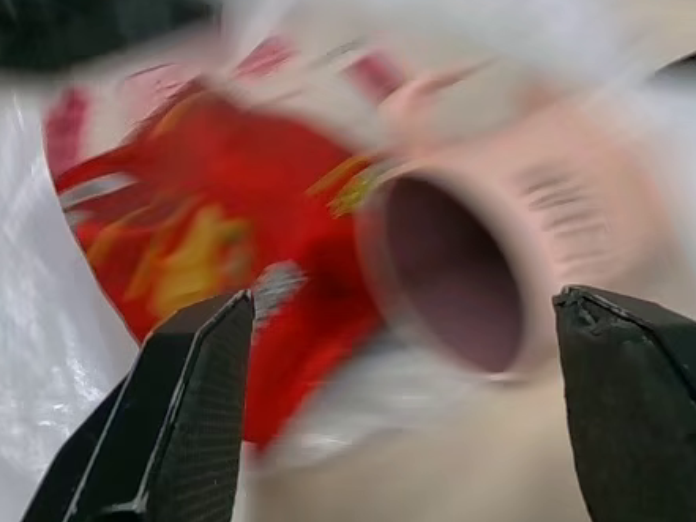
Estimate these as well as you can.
The range from the camera to pixel <133, 467> is 59 millimeters.
From where the picture was taken, pixel <169, 489> is about 62 millimeters away.
Pixel <639, 374> is at a depth of 74 millimeters.
The z-distance from the camera to pixel <639, 325> is 75 millimeters.
